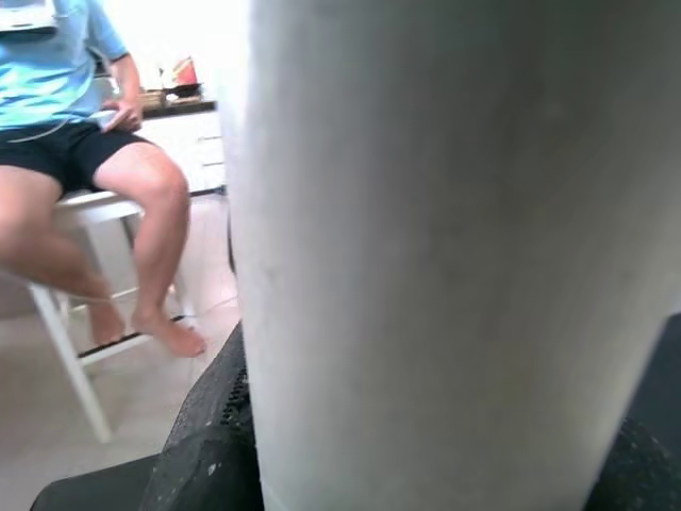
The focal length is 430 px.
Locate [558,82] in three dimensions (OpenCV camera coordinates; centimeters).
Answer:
(2.1, -1.6, 4.1)

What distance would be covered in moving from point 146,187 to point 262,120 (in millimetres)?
1002

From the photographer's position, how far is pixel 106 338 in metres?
1.121

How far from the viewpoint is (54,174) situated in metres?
0.926

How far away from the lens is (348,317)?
53mm

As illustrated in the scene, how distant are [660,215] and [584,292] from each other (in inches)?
0.46

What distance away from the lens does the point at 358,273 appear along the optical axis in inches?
1.99

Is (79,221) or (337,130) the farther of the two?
(79,221)

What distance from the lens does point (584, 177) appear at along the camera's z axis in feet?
0.147

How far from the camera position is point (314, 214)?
5.0 cm

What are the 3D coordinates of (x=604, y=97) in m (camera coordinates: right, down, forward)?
(0.026, -0.015, 0.042)

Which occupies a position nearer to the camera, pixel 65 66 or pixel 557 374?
pixel 557 374

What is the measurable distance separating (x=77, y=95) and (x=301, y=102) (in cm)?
116.1

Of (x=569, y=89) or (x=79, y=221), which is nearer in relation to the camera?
(x=569, y=89)

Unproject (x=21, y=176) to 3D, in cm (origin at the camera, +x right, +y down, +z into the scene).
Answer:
(-64.0, -15.5, 87.3)

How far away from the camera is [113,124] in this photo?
1.006 m

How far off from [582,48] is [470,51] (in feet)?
0.034

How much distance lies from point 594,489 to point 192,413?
60 mm

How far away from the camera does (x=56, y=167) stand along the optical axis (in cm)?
94.1

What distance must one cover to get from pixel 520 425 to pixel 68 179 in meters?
1.130

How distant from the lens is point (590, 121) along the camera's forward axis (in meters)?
0.043
